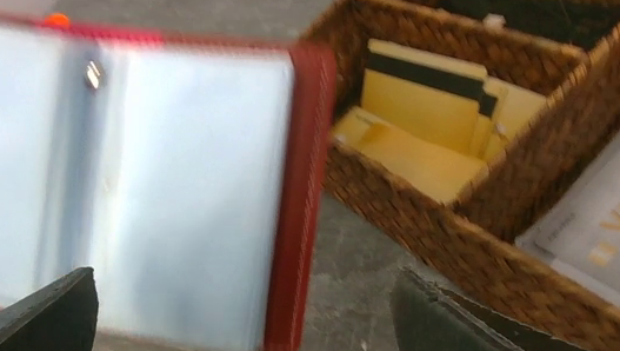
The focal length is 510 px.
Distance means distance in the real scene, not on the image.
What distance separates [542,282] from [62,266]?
172 millimetres

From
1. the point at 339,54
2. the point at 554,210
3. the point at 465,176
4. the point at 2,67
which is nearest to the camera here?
the point at 2,67

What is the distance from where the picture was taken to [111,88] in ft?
0.520

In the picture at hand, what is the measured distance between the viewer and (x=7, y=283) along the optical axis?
0.526 feet

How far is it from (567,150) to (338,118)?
144 millimetres

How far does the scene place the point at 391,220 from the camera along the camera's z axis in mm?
281

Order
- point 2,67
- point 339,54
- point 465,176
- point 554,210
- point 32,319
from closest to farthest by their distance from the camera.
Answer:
point 32,319 → point 2,67 → point 554,210 → point 465,176 → point 339,54

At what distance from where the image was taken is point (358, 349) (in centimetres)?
27.4

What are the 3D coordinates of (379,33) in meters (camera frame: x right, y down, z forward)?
(0.042, -0.089, 0.336)

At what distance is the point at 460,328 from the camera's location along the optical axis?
103 millimetres

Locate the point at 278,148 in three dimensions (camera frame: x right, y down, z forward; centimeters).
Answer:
(-1.0, -0.8, 15.7)

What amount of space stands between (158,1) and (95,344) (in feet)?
1.345

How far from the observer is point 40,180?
0.515ft

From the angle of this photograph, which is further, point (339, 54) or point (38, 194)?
point (339, 54)

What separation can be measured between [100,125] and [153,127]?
18 mm

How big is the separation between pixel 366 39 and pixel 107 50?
0.221 m

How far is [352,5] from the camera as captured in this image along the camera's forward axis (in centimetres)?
33.2

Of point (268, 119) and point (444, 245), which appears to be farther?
point (444, 245)

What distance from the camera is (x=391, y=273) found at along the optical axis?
0.294 m

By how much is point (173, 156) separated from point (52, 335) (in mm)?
70

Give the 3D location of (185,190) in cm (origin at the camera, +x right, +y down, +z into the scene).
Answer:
(-4.0, 0.5, 16.0)

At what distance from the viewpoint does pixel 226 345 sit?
0.163 meters

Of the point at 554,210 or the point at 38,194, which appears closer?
the point at 38,194
